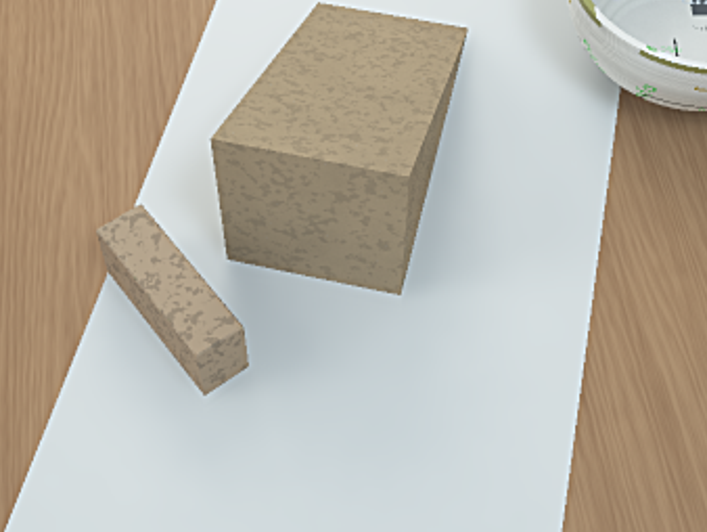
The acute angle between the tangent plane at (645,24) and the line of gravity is 90 deg.
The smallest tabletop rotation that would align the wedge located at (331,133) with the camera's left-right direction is 77 deg.
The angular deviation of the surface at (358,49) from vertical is 62 deg.
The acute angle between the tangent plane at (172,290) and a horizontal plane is 0 deg.
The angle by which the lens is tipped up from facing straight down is 33 deg.
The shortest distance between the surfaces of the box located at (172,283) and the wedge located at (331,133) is 2.5 cm.
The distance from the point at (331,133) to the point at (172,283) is 9.4 cm.
